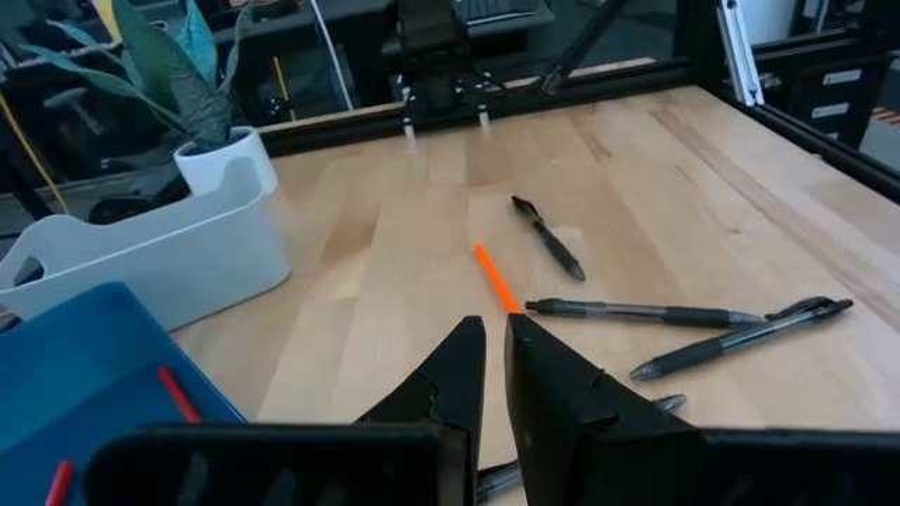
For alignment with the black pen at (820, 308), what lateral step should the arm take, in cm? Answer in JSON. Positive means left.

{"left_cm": -20.4}

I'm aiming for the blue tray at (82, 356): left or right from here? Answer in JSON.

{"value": "left"}

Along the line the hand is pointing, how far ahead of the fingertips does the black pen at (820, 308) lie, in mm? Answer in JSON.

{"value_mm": 142}

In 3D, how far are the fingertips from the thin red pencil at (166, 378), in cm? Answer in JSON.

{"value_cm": 29.8}

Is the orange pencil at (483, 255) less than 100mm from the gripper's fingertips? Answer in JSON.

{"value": false}

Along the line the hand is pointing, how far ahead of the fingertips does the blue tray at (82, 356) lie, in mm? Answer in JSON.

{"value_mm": 173}

